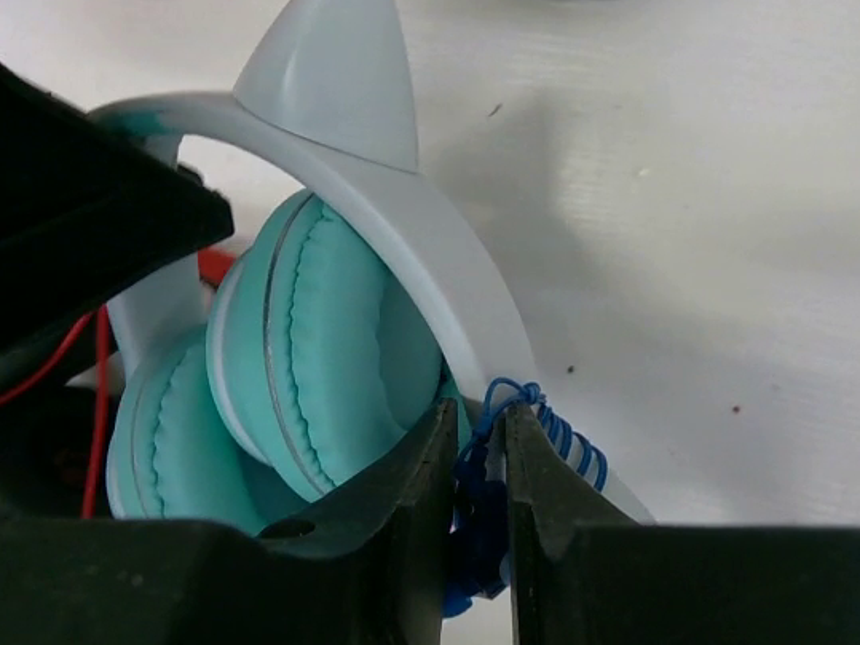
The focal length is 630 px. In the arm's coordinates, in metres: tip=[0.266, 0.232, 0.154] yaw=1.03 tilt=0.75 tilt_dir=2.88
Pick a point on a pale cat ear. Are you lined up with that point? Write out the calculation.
Pale cat ear: at (326, 77)
Spot straight below the gripper: (480, 415)
Offset right in the picture ≈ -0.031 m
Offset up in the picture ≈ 0.076 m
Picture right, in the arm's axes = (cos(yaw), sin(yaw)) = (cos(1.03), sin(1.03)) = (0.515, 0.857)
Picture up, in the arm's axes = (-sin(yaw), cos(yaw)) = (-0.857, 0.515)
Move = offset right × picture right + offset up × picture up = -0.031 × (0.515, 0.857) + 0.076 × (-0.857, 0.515) = (-0.081, 0.013) m
Target = tip + move = (0.266, 0.232) + (-0.081, 0.013) = (0.185, 0.245) m
Length of the move = √((-0.081)² + 0.013²) = 0.082 m
Lined up (within 0.02 m)? 0.082 ≥ 0.02, so no
